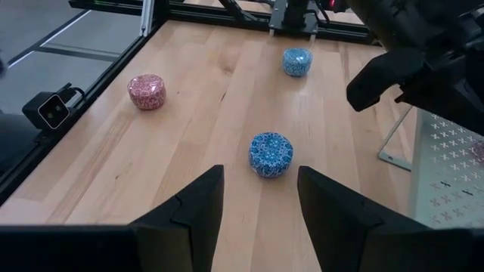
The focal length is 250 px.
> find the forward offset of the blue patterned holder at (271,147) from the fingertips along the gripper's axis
22.1 centimetres.
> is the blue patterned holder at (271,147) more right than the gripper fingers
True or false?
True.
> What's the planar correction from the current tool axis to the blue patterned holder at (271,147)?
3.2 centimetres right, then 8.3 centimetres down.
